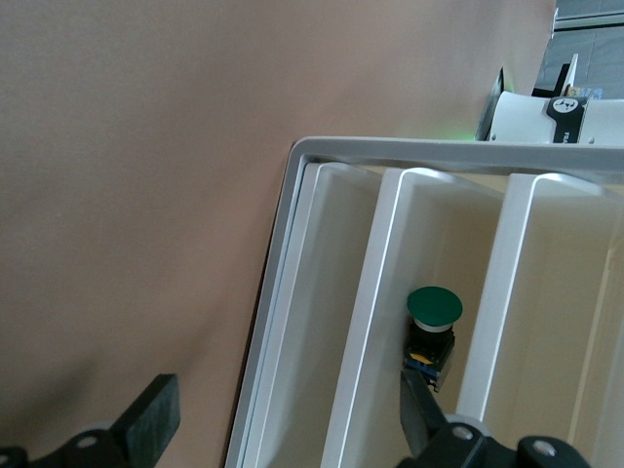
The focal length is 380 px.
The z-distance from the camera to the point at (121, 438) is 11.2 cm.
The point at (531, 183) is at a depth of 18.0 cm.
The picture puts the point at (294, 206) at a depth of 26.7 cm.
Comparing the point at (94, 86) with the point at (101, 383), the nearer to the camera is the point at (94, 86).
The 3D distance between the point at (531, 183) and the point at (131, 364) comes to 22.5 cm.
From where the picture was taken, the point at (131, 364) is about 20.2 cm away.
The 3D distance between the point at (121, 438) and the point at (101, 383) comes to 9.5 cm.
